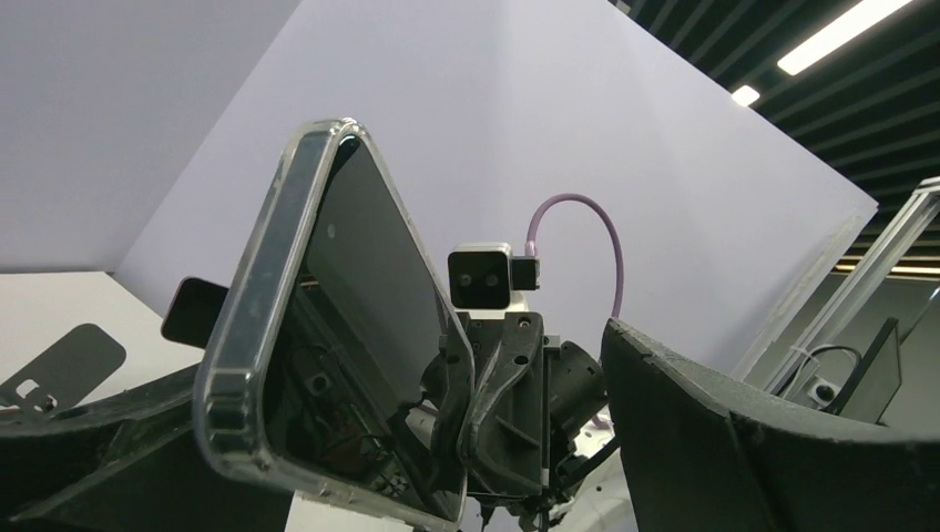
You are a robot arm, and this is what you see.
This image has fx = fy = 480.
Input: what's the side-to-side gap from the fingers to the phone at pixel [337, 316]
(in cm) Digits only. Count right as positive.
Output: -2.3
